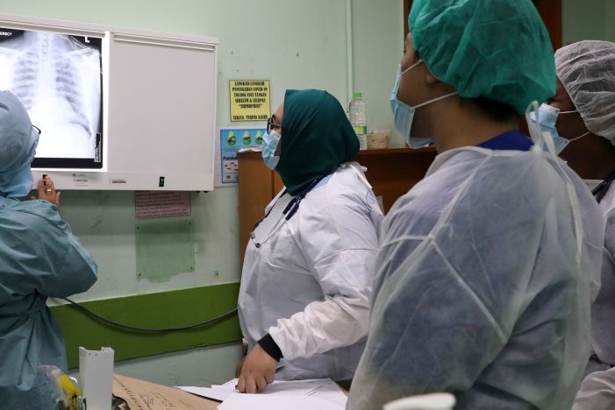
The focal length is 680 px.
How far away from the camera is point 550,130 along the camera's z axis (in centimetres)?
155

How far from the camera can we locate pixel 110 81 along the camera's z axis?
234cm

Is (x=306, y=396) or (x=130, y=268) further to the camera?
(x=130, y=268)

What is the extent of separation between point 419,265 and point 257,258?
1.03m

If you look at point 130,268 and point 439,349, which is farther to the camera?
point 130,268

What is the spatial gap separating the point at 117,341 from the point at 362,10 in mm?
1747

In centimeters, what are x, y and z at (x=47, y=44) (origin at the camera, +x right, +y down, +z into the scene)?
(-87, -54, 223)

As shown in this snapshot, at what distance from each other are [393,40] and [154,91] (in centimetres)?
120

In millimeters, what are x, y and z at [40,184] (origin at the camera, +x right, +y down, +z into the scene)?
(-874, -67, 2178)

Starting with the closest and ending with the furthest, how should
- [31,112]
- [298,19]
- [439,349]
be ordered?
[439,349] < [31,112] < [298,19]

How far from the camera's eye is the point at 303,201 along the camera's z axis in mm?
1827

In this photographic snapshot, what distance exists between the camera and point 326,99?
200 centimetres

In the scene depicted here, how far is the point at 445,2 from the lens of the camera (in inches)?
40.4

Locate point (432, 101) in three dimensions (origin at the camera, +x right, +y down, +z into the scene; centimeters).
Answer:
(19, -16, 105)

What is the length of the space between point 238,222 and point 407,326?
1933 millimetres

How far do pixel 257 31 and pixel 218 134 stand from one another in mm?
458

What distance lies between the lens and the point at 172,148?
8.18 ft

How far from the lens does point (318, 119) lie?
1955mm

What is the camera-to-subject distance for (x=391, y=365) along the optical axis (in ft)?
2.94

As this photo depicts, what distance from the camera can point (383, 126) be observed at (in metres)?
3.10

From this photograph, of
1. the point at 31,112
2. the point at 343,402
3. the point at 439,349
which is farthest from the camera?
the point at 31,112

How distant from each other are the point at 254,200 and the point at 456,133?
166 centimetres

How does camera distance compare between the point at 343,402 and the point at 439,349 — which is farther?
the point at 343,402
